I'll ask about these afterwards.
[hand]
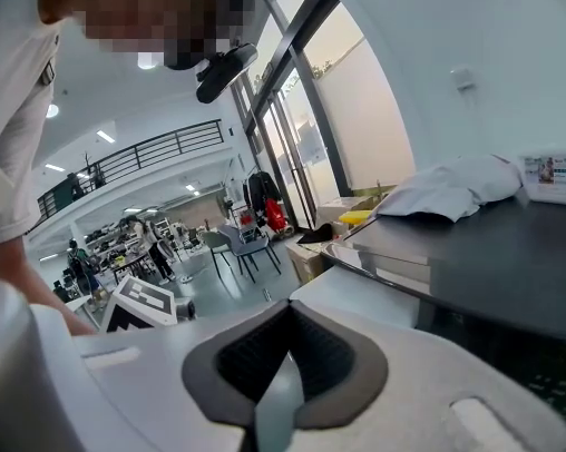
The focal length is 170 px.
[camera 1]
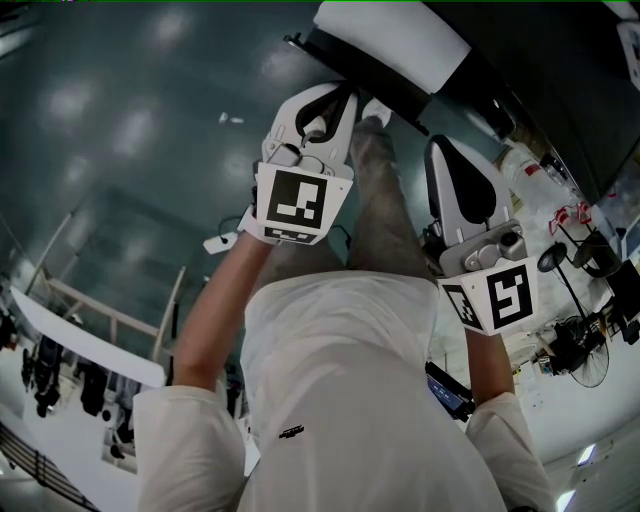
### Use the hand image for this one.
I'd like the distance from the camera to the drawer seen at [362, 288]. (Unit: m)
0.22 m

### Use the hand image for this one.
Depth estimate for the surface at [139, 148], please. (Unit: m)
3.52 m

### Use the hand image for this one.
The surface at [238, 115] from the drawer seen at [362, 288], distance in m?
4.47 m

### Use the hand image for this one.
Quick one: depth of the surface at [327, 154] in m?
1.74 m

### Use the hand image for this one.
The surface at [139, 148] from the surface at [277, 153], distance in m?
3.97 m

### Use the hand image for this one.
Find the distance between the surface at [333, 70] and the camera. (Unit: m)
1.17 m

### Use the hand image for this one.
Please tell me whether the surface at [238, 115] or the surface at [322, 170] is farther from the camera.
the surface at [238, 115]

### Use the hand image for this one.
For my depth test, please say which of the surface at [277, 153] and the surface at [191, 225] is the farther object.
the surface at [191, 225]

